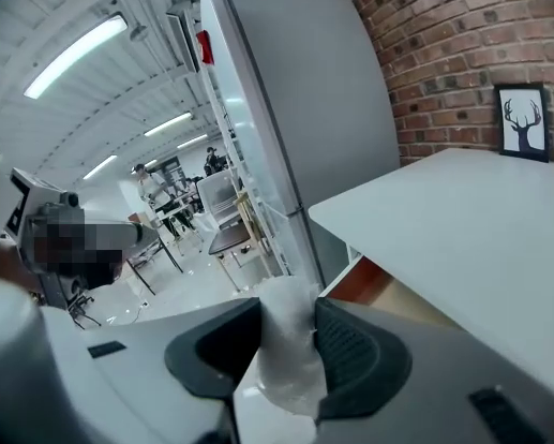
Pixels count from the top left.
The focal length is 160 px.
Q: In this picture, how far from the camera is the spot at pixel column 274, row 306? Give it in m. Round it. Answer in JSON.
A: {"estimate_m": 0.1}
Q: Could you check which is nearer to the camera, the spot at pixel column 153, row 290 or the spot at pixel column 242, row 159? Answer in JSON.
A: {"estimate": "spot at pixel column 242, row 159"}
Q: I need the depth offset of the spot at pixel column 200, row 143 relative to the spot at pixel column 195, row 239, please. Give it in m. Round it. Answer in JSON.
A: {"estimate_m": 0.9}
Q: Could you work out the distance between the spot at pixel column 304, row 70 and the spot at pixel column 153, row 290? Give it in m. Round it. Answer in JSON.
A: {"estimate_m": 2.6}
Q: how far between the spot at pixel column 238, row 228 and the spot at pixel column 242, row 159
Give it in m. Round it. Answer in JSON.
A: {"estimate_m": 0.6}
